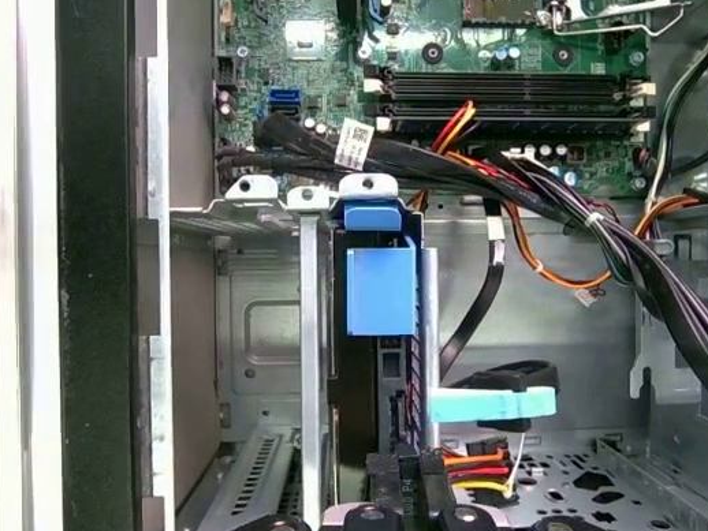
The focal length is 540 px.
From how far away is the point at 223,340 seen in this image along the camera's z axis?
1.022ft

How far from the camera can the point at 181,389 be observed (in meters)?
0.23

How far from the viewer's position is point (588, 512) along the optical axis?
23.8cm

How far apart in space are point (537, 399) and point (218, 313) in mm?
218

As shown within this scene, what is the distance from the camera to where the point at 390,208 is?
0.16 metres

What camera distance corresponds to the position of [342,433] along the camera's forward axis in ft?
0.54

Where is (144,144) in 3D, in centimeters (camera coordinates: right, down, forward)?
(-5.7, -3.3, 14.9)

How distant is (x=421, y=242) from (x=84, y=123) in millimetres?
101

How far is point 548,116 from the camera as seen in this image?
0.965 feet

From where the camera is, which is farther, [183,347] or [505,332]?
[505,332]

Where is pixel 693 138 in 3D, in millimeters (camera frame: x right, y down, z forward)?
(200, -75, 310)

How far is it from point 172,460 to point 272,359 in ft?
0.53

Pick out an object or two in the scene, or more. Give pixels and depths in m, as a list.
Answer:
- teal plug (485, 406): 0.128 m
- disk (379, 288): 0.161 m

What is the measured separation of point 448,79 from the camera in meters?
0.29

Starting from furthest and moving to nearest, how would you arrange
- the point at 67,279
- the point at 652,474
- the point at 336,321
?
the point at 652,474, the point at 336,321, the point at 67,279

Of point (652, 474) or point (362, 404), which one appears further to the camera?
point (652, 474)

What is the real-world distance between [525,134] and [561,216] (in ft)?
0.22

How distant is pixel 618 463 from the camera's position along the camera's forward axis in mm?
281
